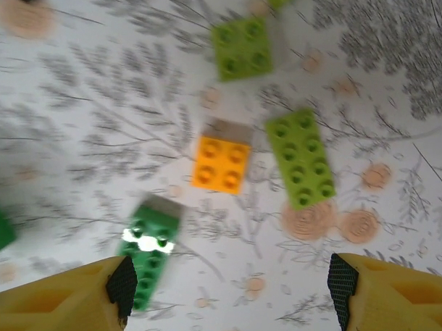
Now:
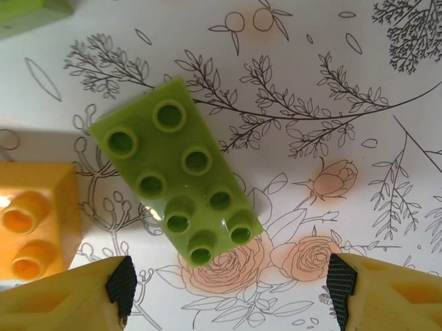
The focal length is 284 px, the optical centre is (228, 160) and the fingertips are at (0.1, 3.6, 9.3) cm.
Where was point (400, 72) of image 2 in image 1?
[416, 119]
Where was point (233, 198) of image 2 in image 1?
[326, 171]
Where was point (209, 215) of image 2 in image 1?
[312, 178]
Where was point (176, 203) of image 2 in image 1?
[298, 166]
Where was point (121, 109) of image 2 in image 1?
[280, 117]
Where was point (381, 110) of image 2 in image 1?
[405, 138]
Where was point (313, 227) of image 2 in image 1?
[362, 204]
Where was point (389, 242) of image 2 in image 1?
[409, 225]
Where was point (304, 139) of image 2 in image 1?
[362, 148]
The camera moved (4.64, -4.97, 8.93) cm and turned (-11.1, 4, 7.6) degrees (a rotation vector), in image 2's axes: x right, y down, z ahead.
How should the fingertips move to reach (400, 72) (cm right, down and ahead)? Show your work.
In image 1: (416, 119)
Lens distortion: small
With the camera's turn undone = (416, 119) rotated by (11.1, -4, -7.6) degrees = (387, 40)
Parallax in y = 40 - 72 = -32 px
Pixels from centre = 40 - 160 = -120 px
Depth = (focal length × move down - pixels from centre × move ahead) / parallax = (284 × (-4.97) - (-120) × 8.93) / (-32) = (-1411.48 - (-1071.6)) / (-32) = -339.88 / (-32) = 10.6 cm
Right of the camera = (x - centre x) × depth / focal length = (400 - 228) × 10.6 / 284 = 6.4 cm
Down from the camera = (y - centre y) × depth / focal length = (72 - 160) × 10.6 / 284 = -3.3 cm
From the fingertips = (right, down, depth) - fingertips = (6.4, -3.3, 10.6) - (0.1, 3.6, 9.3) = (6.3, -6.9, 1.3) cm
Between the fingers? no
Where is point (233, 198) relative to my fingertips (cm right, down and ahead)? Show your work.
In image 1: (326, 171)
Lens distortion: small
With the camera's turn undone = (326, 171) rotated by (11.1, -4, -7.6) degrees = (303, 104)
Parallax in y = 104 - 198 = -94 px
Pixels from centre = 104 - 160 = -56 px
Depth = (focal length × move down - pixels from centre × move ahead) / parallax = (284 × (-4.97) - (-56) × 8.93) / (-94) = (-1411.48 - (-500.08)) / (-94) = -911.4 / (-94) = 9.7 cm
Right of the camera = (x - centre x) × depth / focal length = (233 - 228) × 9.7 / 284 = 0.2 cm
Down from the camera = (y - centre y) × depth / focal length = (198 - 160) × 9.7 / 284 = 1.3 cm
From the fingertips = (right, down, depth) - fingertips = (0.2, 1.3, 9.7) - (0.1, 3.6, 9.3) = (0.1, -2.3, 0.4) cm
Between the fingers? no
